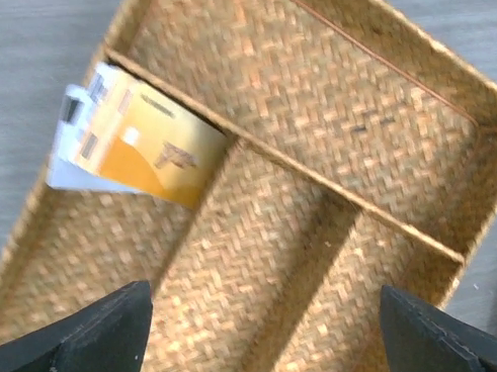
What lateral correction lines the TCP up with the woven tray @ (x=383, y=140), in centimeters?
8.6 centimetres to the right
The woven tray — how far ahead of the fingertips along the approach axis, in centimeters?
17.7 centimetres
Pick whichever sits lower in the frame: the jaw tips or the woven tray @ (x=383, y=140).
the jaw tips
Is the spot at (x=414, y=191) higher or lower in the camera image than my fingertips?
higher
